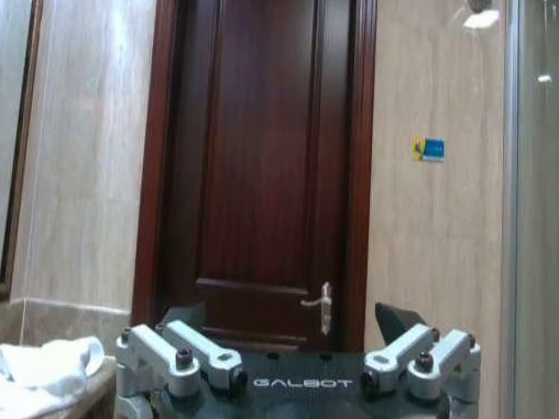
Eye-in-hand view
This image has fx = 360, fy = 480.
depth to the spot at pixel (314, 313): 4 ft
depth reading for the spot at pixel (61, 18): 4 ft
the spot at pixel (361, 4) camera range: 4 ft
camera range to the spot at pixel (117, 253): 4 ft
